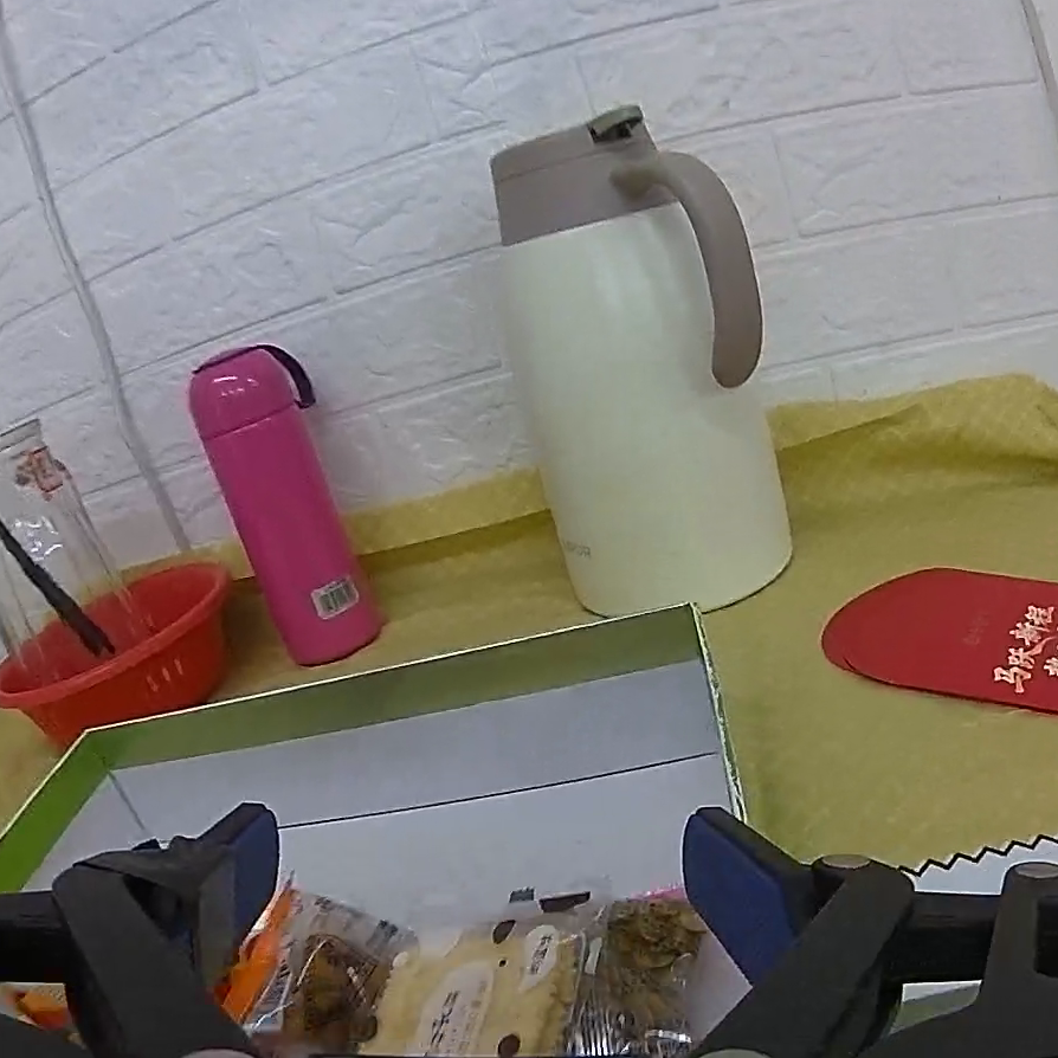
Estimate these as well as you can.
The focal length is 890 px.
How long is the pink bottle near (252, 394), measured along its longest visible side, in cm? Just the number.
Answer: 19.6
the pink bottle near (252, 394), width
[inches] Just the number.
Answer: 2.4
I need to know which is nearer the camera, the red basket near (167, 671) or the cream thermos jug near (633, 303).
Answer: cream thermos jug
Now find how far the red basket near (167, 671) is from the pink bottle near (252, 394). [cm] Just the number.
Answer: 17.1
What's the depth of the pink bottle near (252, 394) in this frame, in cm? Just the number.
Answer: 48.7
